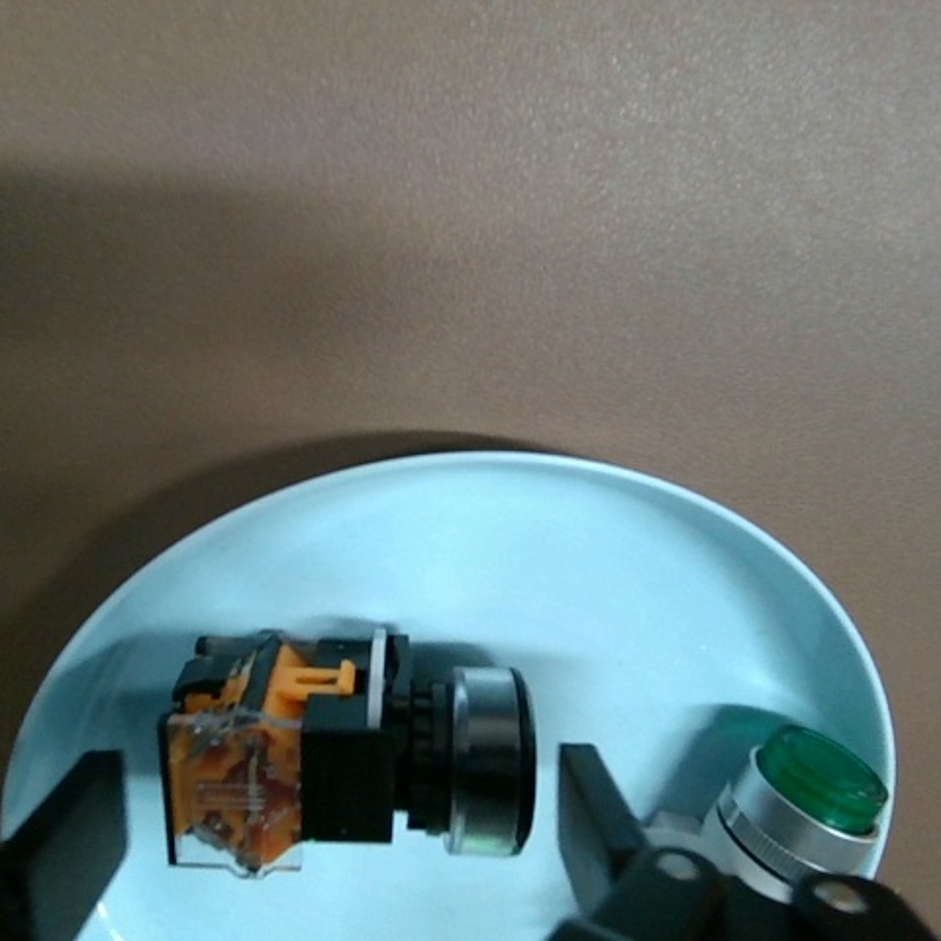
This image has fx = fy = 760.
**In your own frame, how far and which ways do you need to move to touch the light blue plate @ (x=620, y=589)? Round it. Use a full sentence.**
The TCP reaches the light blue plate @ (x=620, y=589) after a tool-frame translation of 6 centimetres right, 4 centimetres up and 1 centimetre back.

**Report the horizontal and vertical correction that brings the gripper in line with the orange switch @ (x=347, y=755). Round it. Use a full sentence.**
In the plane at right angles to the fingers, the tool must move to align with the orange switch @ (x=347, y=755) by 0 centimetres right and 2 centimetres up.

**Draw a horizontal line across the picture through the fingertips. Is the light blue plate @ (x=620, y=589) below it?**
No.

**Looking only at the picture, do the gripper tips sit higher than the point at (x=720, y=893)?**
Yes.

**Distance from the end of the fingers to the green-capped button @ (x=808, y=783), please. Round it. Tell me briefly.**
Distance from the fingertips to the green-capped button @ (x=808, y=783): 10 centimetres.

